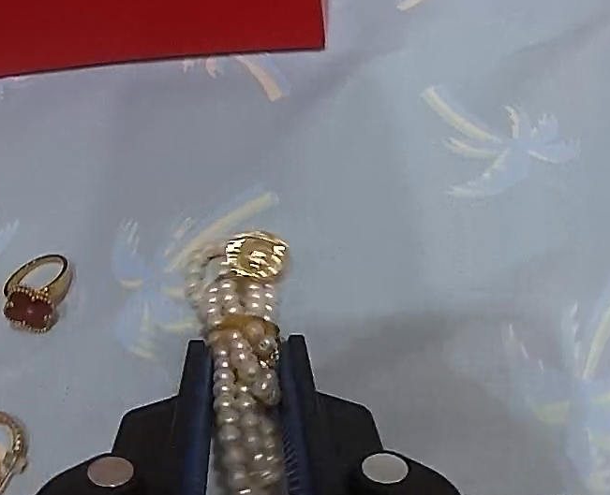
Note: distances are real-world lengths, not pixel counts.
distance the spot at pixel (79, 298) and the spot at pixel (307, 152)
Around 76 mm
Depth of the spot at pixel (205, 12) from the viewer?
Around 180 mm
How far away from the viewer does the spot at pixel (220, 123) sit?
Around 177 mm
